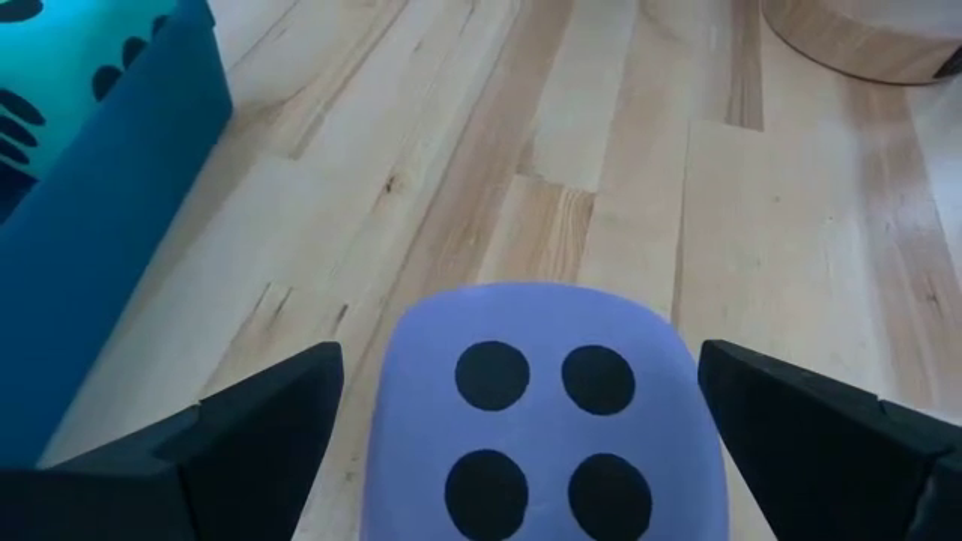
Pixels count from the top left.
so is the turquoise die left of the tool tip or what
Yep
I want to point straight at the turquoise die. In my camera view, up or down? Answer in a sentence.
Nudge it up.
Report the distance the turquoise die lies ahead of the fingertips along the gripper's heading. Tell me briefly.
101 mm.
